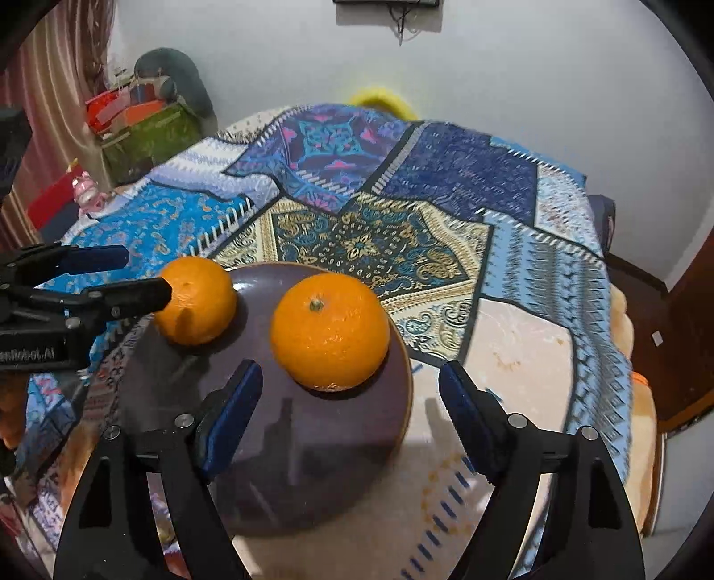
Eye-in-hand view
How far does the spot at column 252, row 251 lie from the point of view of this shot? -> 9.9 in
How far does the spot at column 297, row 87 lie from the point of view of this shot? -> 38.1 in
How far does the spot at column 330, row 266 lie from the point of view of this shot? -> 9.8 in
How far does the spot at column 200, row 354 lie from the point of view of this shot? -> 6.8 in
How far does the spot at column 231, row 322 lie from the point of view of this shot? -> 7.4 in
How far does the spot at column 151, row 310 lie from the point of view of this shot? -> 4.6 in
